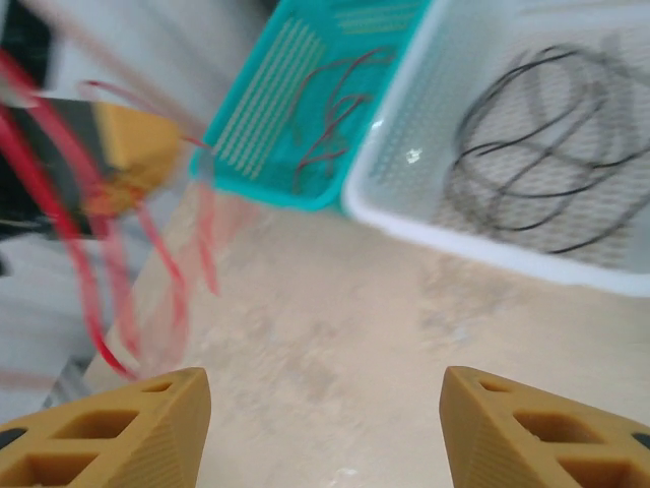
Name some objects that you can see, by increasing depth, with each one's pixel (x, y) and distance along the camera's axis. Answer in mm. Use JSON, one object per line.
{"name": "black cable", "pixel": [601, 88], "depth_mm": 386}
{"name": "white plastic basket", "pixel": [394, 185], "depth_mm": 406}
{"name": "teal plastic basket", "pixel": [259, 136], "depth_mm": 593}

